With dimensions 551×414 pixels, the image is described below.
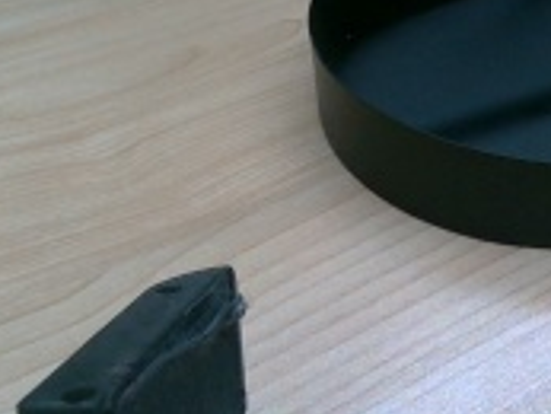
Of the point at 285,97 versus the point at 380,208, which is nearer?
the point at 380,208

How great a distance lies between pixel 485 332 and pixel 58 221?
0.13 m

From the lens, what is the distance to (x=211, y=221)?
209 mm

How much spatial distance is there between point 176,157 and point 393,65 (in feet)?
0.28

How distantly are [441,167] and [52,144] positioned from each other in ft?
0.43

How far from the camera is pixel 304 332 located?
0.17 meters

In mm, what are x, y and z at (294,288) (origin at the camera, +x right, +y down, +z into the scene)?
(5, 22, 186)

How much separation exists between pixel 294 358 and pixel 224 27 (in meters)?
0.16

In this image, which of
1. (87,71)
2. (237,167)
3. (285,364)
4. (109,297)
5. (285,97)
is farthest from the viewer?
(87,71)

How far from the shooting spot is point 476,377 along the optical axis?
0.16 m

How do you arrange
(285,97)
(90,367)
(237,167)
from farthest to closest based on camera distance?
(285,97)
(237,167)
(90,367)

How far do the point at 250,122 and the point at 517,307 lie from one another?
11.3cm

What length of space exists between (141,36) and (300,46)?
62 mm

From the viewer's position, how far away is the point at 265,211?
0.21 meters

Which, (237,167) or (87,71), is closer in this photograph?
(237,167)

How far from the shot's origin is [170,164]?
0.23 metres

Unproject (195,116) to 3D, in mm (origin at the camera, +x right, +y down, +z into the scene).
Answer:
(-25, -30, 248)

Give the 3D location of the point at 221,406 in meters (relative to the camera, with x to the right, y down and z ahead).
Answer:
(-0.007, 0.027, 0.094)

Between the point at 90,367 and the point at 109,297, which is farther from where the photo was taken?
the point at 109,297

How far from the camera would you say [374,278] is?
185 millimetres

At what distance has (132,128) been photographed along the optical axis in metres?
0.25

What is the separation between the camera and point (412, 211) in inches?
7.79

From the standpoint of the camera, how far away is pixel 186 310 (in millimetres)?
89
